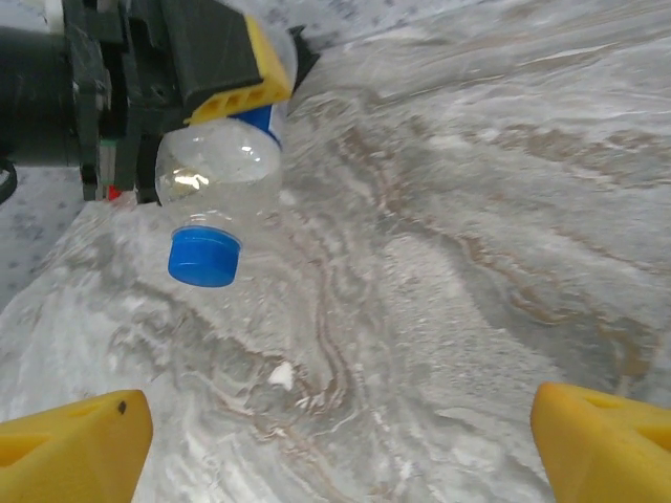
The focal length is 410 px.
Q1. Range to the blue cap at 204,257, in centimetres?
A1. Looks like 17.9 centimetres.

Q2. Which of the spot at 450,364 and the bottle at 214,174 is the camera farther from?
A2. the spot at 450,364

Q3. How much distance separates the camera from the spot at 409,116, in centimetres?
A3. I'd estimate 37.2 centimetres.

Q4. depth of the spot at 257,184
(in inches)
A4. 7.7 inches or so.

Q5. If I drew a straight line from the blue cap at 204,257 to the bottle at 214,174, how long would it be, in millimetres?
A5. It comes to 38 millimetres.

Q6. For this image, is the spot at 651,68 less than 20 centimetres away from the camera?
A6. no

